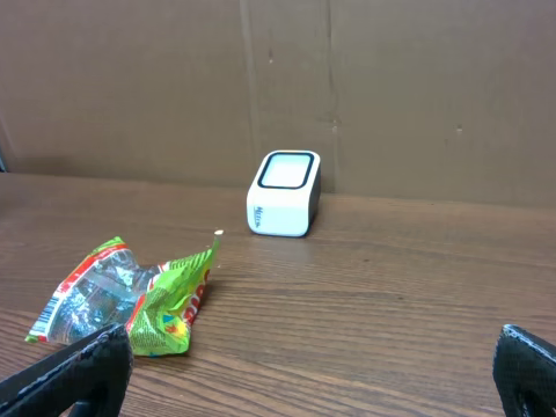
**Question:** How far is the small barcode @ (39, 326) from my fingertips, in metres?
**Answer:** 0.341

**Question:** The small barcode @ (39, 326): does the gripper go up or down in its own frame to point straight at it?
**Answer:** down

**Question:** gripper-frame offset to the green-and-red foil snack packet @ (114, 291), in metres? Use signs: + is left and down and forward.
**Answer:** [0.195, 0.157, 0.227]

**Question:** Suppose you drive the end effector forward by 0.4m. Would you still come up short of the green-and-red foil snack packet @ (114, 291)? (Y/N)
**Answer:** N

